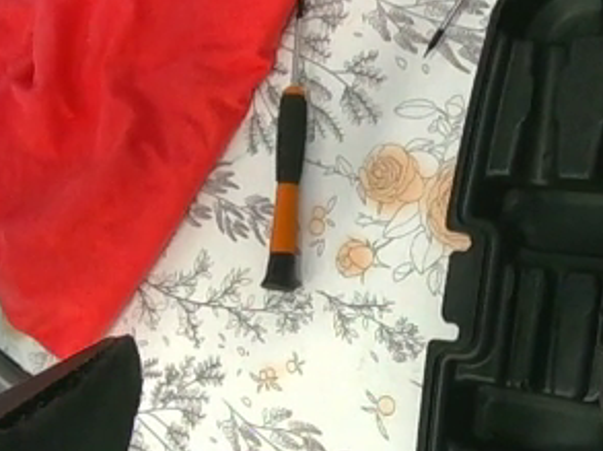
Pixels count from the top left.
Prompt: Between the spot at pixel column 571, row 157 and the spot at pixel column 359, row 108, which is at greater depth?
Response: The spot at pixel column 359, row 108.

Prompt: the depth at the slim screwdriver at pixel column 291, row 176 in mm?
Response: 372 millimeters.

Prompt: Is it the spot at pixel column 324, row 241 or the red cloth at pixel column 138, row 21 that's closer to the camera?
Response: The spot at pixel column 324, row 241.

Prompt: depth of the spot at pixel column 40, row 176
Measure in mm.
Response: 454 millimeters.

